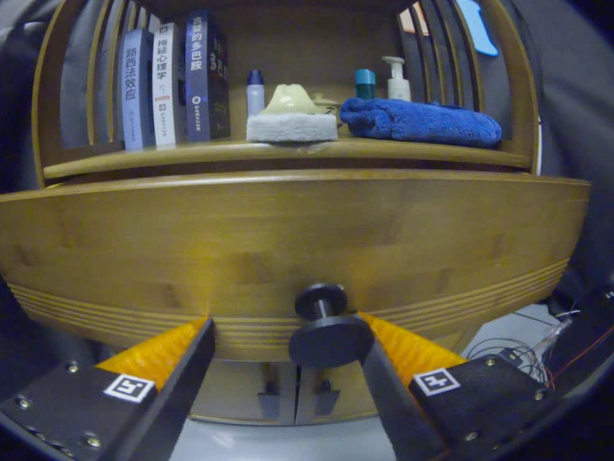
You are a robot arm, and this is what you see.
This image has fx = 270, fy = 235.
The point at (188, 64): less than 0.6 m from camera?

Yes

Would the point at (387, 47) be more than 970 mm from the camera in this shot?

No

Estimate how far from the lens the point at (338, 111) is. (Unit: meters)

Approx. 0.410 m

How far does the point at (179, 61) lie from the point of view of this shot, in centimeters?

Approx. 31.5 cm

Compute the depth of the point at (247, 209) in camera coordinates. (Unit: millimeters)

Approx. 122 mm

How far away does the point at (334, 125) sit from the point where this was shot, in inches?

Approx. 7.9 in

